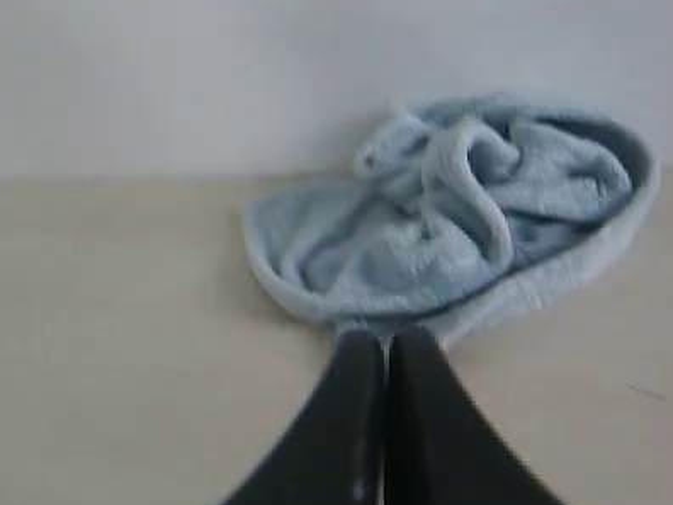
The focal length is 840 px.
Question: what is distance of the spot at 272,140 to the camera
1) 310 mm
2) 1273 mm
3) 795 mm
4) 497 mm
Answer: 3

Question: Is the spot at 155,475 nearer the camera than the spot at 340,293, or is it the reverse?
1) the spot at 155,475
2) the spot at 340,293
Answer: 1

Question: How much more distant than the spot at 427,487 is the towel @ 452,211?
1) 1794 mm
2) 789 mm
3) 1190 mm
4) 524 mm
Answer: 4

